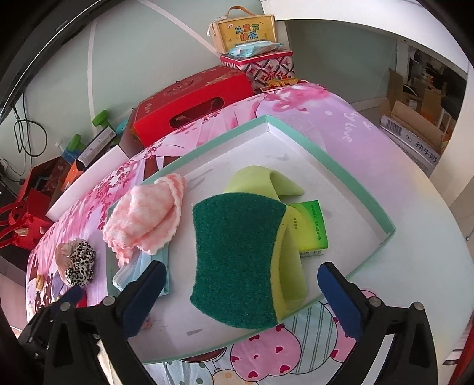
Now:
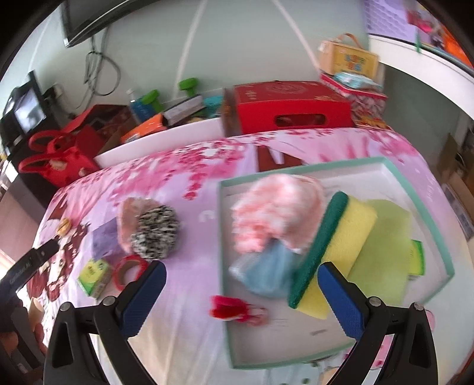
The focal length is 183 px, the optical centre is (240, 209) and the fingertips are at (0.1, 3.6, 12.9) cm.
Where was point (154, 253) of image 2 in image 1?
[78, 281]
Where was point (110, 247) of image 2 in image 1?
[61, 286]
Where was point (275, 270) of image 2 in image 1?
[136, 277]
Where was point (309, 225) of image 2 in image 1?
[169, 224]
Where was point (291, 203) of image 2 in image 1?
[131, 213]
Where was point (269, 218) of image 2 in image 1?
[113, 234]
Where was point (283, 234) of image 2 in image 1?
[132, 242]
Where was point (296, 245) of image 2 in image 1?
[150, 247]
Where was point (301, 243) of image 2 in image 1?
[156, 244]
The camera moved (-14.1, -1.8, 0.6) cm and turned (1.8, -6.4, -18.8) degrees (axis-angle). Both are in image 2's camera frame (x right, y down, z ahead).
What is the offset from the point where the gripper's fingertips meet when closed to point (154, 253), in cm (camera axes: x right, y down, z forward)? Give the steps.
Match in image 1: (78, 281)
Lens distortion: too large to triangulate
Depth by eye ≈ 18.8 cm
Right of the camera ≈ -9.8 cm
Down from the camera ≈ 5.0 cm
From the fingertips = (right, down, depth) − fingertips = (-9.8, 5.0, 18.8) − (0.1, 3.6, 12.9) = (-9.9, 1.4, 5.9) cm
Between the fingers? no
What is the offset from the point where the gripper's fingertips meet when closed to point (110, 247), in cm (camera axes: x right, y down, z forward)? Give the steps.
Match in image 1: (61, 286)
Lens distortion: too large to triangulate
Depth by eye ≈ 20.7 cm
Right of the camera ≈ -18.4 cm
Down from the camera ≈ 5.4 cm
From the fingertips = (right, down, depth) − fingertips = (-18.4, 5.4, 20.7) − (0.1, 3.6, 12.9) = (-18.5, 1.8, 7.8) cm
Between the fingers? no
